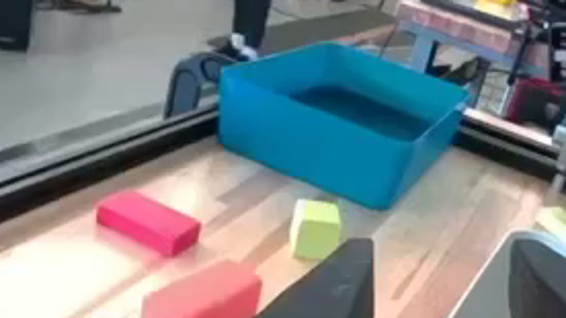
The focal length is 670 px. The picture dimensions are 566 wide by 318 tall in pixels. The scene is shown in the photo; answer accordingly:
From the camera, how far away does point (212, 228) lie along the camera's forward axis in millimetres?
482

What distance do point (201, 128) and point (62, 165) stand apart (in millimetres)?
156

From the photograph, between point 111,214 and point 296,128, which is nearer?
point 111,214

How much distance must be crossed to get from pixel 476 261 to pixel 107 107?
2.59m

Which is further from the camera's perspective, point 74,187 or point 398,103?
point 398,103

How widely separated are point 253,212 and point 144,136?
0.12 meters

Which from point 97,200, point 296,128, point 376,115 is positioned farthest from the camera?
point 376,115

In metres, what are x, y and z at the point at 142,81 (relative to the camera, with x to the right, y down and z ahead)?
(-0.646, -0.369, 3.293)

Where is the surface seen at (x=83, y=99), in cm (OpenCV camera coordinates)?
(-81.5, -24.8, 293.9)

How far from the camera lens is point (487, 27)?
1676 millimetres

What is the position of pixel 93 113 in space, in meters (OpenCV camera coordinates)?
(-0.747, -0.182, 2.834)

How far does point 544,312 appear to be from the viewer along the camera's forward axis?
0.278 feet

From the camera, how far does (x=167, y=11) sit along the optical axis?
437.3 cm

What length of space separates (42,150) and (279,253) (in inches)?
85.22

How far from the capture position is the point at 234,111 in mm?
595

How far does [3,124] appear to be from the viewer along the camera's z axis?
2.59 meters

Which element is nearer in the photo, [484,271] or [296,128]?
[484,271]

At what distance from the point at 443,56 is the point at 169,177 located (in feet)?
4.96

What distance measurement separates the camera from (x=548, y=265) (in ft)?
0.29

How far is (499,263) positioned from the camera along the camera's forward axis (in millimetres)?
359

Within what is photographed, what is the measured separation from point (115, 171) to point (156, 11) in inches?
155.60

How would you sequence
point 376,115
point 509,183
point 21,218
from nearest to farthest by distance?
point 21,218
point 509,183
point 376,115

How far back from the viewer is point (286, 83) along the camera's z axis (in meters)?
0.72
